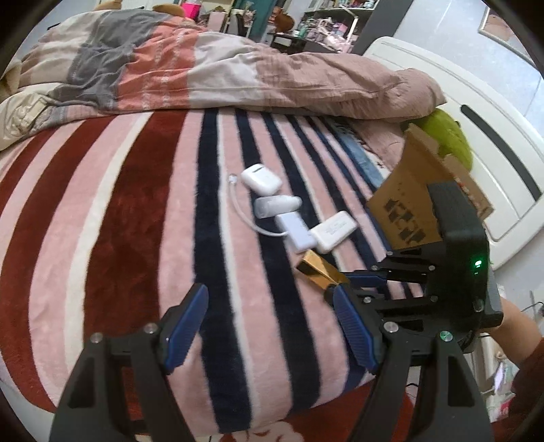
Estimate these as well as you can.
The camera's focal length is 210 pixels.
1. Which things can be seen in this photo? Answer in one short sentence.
A striped bed with a bunched-up blanket, several small white and pale items, a cardboard box, a curved white object, and a black gripper with a camera-like device and part of a person's hand are in view.
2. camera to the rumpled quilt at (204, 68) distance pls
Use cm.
approximately 32.0 centimeters
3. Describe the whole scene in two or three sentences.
The photo looks down on a bed covered in a striped sheet, with a rumpled blanket bunched across the far side. A few small, pale objects lie together near the middle, and a cardboard box stands to the right. Black gripper parts reach in from the bottom, and part of someone's hand shows at the right edge.
